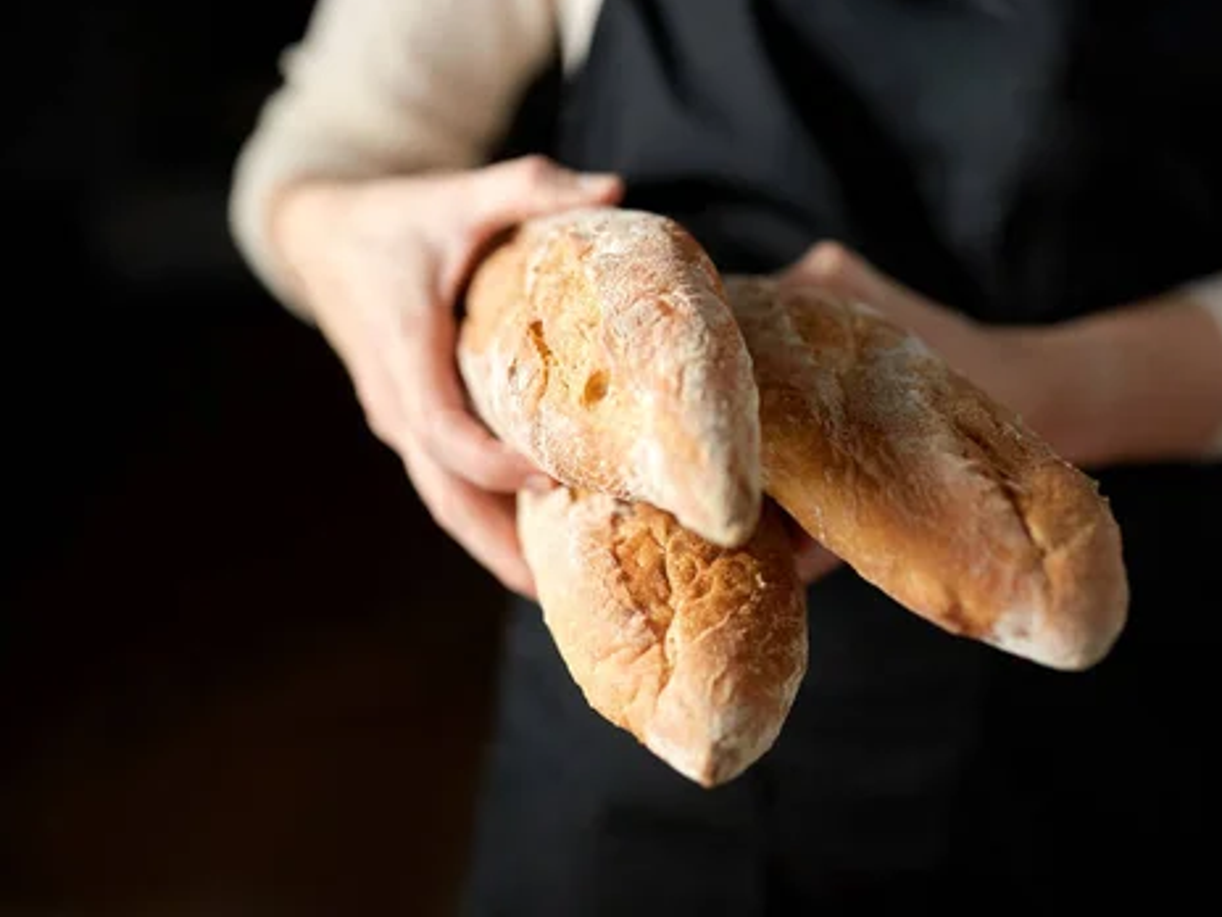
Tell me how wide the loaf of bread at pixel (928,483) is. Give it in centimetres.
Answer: Close to 8.4 centimeters.
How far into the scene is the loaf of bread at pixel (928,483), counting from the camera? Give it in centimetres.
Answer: I'd estimate 86.4 centimeters.
